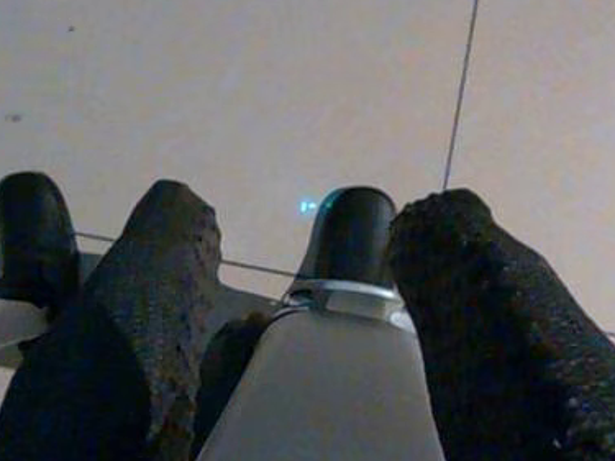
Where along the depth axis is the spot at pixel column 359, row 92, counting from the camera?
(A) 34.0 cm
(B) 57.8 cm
(B)

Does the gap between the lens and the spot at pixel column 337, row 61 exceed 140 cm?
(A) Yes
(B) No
(B)

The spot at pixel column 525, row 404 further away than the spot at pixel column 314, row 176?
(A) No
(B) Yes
(A)

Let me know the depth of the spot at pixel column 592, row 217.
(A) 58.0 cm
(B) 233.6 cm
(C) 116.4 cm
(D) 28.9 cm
(A)

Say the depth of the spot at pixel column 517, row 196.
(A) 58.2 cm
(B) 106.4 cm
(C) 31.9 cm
(A)

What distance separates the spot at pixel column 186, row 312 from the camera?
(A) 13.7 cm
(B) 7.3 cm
(B)

